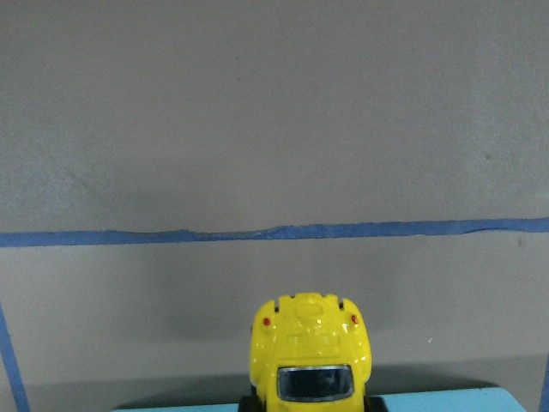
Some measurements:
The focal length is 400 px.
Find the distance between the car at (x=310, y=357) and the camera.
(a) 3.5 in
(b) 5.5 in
b
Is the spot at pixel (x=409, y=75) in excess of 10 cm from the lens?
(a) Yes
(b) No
a
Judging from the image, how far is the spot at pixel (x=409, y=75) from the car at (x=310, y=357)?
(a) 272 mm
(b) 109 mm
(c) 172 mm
c
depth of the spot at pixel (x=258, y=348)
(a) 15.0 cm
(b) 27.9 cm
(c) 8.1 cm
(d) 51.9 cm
a
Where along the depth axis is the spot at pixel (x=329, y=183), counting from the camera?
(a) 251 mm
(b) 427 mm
a
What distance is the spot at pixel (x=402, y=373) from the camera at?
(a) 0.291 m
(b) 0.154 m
a
